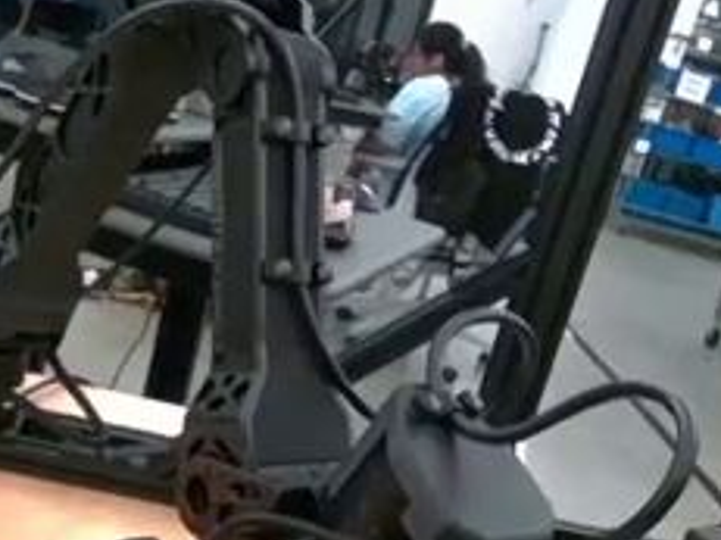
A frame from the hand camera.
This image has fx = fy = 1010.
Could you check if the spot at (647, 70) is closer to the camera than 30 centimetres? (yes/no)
No.
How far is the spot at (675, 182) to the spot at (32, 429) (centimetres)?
522.6 centimetres.
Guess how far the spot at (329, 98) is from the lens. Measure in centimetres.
47.5 centimetres.
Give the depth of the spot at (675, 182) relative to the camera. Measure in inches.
218.1 inches.
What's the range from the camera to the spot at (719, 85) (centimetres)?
539.9 centimetres.
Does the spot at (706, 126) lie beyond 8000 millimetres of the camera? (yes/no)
No.
